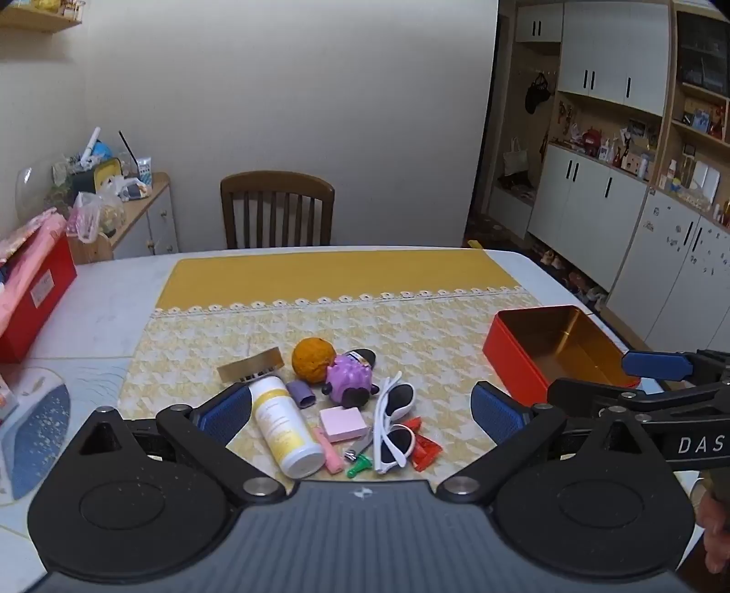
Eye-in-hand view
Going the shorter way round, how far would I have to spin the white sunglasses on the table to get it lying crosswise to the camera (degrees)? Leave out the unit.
84
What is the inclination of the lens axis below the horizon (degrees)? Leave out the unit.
34
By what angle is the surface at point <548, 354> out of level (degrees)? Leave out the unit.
3
